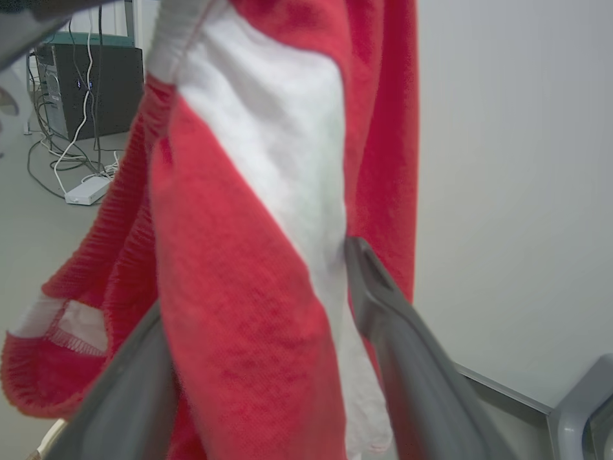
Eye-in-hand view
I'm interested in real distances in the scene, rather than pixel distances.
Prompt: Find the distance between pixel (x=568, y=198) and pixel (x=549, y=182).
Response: around 1.4 inches

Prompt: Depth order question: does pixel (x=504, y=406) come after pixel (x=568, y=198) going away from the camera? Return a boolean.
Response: true

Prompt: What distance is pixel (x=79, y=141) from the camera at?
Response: around 57.6 inches

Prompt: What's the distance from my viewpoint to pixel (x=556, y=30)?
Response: around 15.8 inches

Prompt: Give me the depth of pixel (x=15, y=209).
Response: around 38.2 inches

